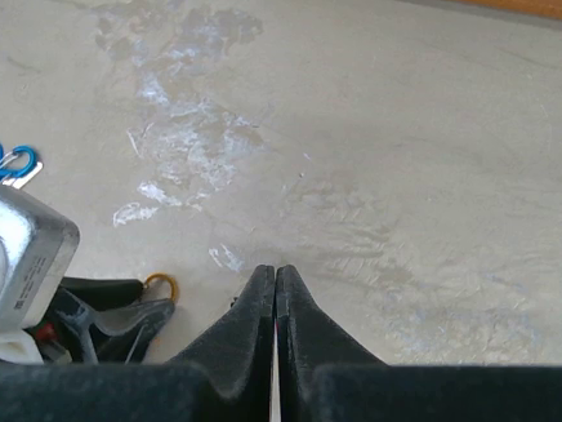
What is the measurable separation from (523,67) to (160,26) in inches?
9.80

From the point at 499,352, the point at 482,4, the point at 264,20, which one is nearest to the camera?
the point at 499,352

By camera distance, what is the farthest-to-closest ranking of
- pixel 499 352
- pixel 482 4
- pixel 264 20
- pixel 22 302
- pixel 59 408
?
pixel 264 20
pixel 482 4
pixel 499 352
pixel 22 302
pixel 59 408

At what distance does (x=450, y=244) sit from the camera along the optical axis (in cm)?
30.6

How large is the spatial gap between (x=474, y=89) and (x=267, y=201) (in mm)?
149

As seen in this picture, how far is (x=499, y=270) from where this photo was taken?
298mm

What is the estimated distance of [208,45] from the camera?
1.178 feet

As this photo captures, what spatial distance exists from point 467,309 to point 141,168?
0.231 meters

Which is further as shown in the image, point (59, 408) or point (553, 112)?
point (553, 112)

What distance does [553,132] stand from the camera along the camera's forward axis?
1.006ft

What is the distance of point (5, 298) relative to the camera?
6.39 inches

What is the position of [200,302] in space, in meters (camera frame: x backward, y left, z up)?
(-0.327, 0.052, -0.059)

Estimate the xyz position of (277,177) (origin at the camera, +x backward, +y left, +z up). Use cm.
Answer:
(-33.3, 0.2, 2.2)

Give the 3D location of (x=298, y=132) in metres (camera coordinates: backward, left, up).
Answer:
(-0.336, -0.011, 0.052)

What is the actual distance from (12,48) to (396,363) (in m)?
0.362

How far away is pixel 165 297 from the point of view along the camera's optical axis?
332 mm

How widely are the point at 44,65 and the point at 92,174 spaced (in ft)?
0.322

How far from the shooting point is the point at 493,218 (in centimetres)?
30.4

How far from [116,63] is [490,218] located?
0.912 ft

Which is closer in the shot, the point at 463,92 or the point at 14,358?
the point at 14,358

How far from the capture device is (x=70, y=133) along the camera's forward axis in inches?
14.41

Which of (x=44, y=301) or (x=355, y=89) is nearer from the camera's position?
(x=44, y=301)

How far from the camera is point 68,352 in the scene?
213mm
